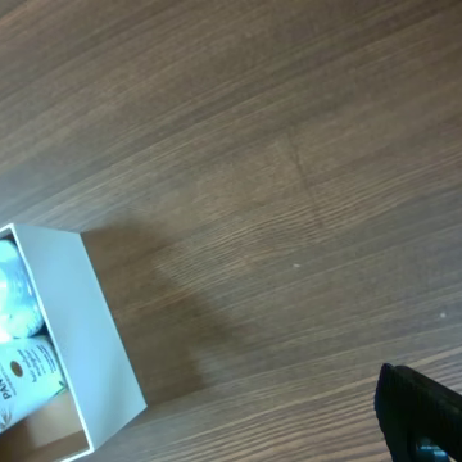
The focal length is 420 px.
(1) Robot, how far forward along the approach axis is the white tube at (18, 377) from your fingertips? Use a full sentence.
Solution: The axial distance from the jaws to the white tube at (18, 377) is 17.0 cm.
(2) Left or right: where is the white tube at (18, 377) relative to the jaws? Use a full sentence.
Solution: The side of the gripper that the white tube at (18, 377) is on is the left.
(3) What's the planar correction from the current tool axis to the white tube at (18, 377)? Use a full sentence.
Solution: The sideways and vertical offset from the gripper's axis to the white tube at (18, 377) is 13.1 cm left and 16.5 cm down.
